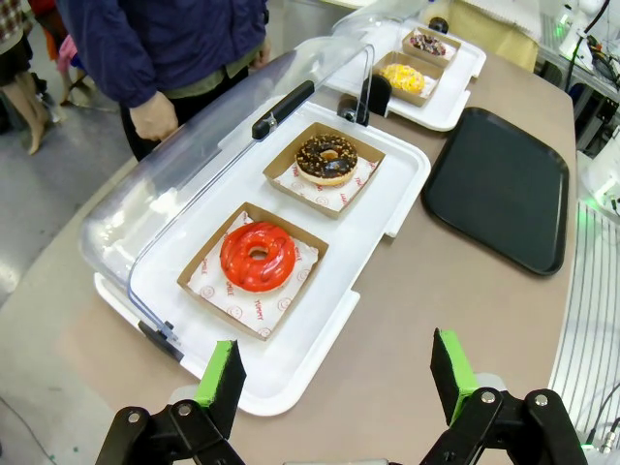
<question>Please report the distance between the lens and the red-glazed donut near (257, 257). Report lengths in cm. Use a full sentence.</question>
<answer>The distance between the lens and the red-glazed donut near (257, 257) is 42.6 centimetres.</answer>
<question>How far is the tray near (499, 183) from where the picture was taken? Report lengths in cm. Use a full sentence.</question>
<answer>Looking through the camera, the tray near (499, 183) is about 55.9 centimetres away.</answer>
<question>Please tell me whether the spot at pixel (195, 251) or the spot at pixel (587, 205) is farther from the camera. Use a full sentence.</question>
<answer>Ranking the spot at pixel (195, 251) and the spot at pixel (587, 205) by depth, the farther comes out as the spot at pixel (587, 205).</answer>
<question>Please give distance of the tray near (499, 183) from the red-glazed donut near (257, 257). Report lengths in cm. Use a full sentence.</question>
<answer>The direct distance between the tray near (499, 183) and the red-glazed donut near (257, 257) works out to 44.0 centimetres.</answer>
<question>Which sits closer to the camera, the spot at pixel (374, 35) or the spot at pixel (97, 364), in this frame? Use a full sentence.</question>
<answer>Comparing how far the spot at pixel (374, 35) and the spot at pixel (97, 364) are from the camera, the nearer is the spot at pixel (97, 364).</answer>
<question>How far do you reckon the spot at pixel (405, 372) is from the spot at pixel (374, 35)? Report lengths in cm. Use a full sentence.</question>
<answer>Taking depth into account, the spot at pixel (405, 372) and the spot at pixel (374, 35) are 60.7 centimetres apart.</answer>
